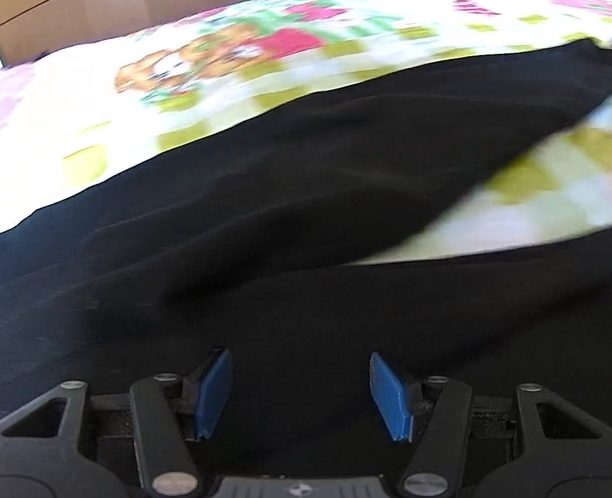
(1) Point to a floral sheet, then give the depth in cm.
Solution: (239, 50), 59.9 cm
